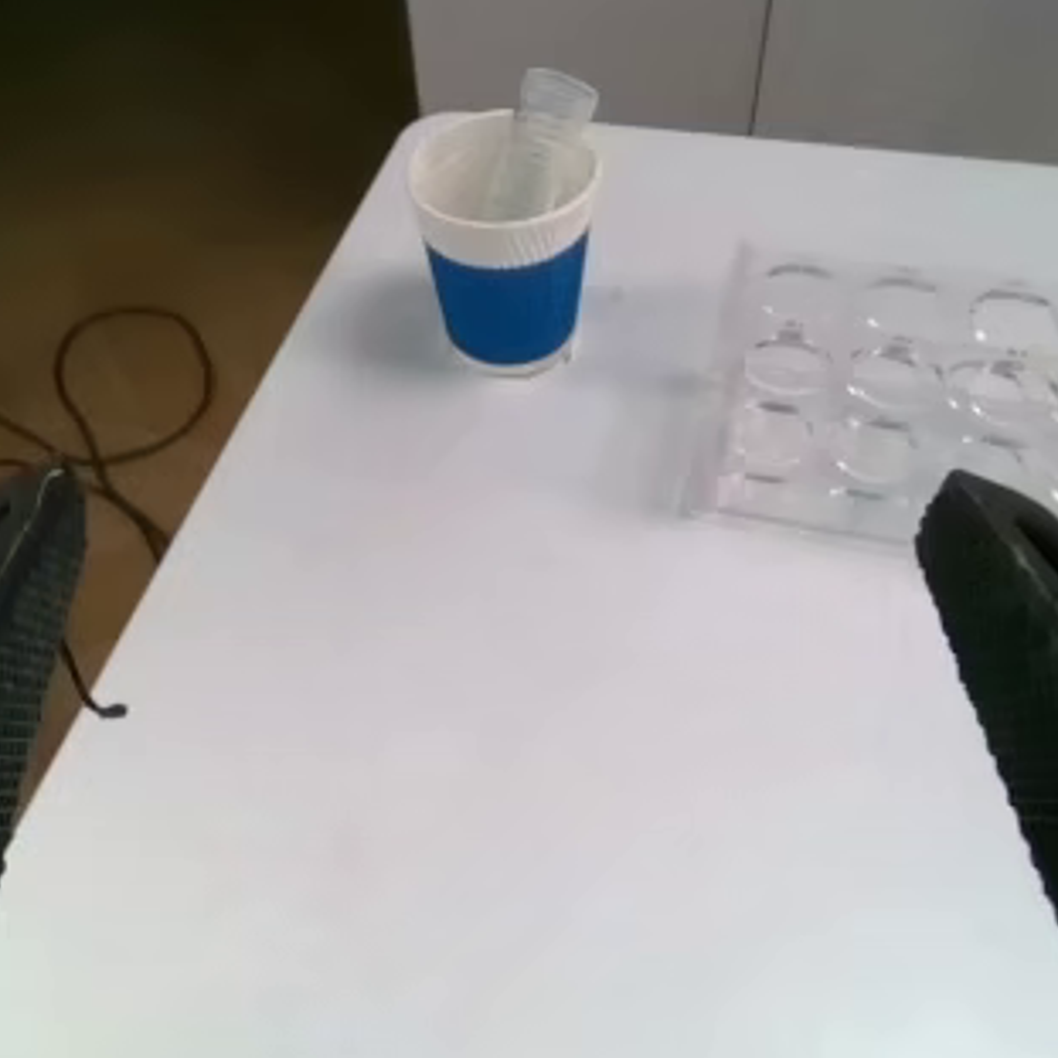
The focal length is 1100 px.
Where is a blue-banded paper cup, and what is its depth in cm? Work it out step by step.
Pixel: (505, 260)
Opposite edges: (420, 229), (582, 254)
Apparent size = √((582 − 420)² + (254 − 229)²) = 164 px
Real size ≈ 6.5 cm
Distance = focal length × real size ÷ apparent size = 1100 × 6.5 ÷ 164 = 43.6 cm
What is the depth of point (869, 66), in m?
1.22
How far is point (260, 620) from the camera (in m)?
0.43
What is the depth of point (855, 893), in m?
0.34
